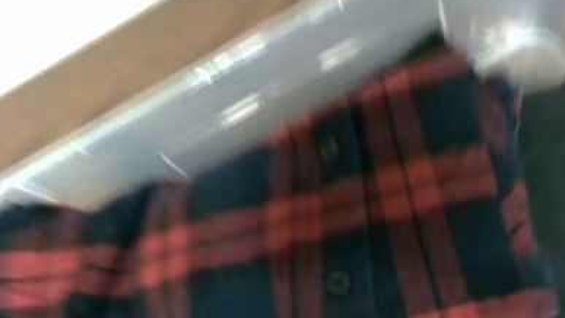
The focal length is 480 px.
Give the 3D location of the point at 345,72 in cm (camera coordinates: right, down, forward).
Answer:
(3.9, -5.3, 29.0)

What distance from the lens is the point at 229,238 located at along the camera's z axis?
256 millimetres

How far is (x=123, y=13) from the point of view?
482mm

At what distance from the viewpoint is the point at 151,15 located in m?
0.48

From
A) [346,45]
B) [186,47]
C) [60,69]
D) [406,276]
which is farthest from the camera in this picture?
[60,69]

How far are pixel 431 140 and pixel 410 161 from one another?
15mm

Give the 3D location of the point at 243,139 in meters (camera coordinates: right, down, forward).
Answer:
(-0.024, -0.012, 0.310)

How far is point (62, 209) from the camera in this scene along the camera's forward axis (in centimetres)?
28.9

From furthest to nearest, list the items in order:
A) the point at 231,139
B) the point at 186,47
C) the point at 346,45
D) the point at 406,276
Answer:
the point at 186,47 → the point at 231,139 → the point at 346,45 → the point at 406,276

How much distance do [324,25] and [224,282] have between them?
145 mm

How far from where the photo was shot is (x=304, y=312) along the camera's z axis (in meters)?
0.22

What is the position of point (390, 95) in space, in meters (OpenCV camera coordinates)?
(0.060, -0.035, 0.259)

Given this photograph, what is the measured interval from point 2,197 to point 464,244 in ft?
0.81

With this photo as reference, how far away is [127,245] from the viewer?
0.924 feet

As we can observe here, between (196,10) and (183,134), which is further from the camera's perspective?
(196,10)

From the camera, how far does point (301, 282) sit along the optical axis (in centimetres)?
22.3

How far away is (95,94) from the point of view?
1.542ft

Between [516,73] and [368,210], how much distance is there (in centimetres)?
18.2

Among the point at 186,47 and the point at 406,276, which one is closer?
the point at 406,276

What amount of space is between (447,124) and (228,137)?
136 millimetres

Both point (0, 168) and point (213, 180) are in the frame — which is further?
point (0, 168)

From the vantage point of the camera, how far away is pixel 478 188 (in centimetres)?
21.6

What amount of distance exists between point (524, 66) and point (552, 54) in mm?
20
